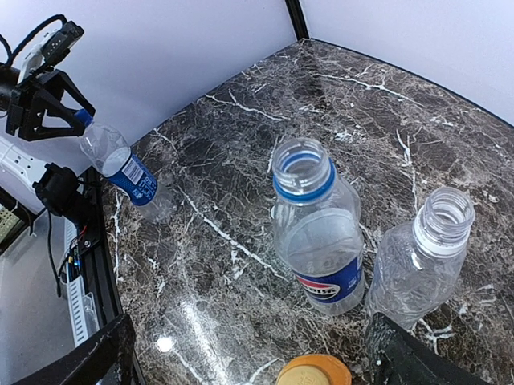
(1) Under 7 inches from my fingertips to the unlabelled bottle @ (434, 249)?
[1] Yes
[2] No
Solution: [1] Yes
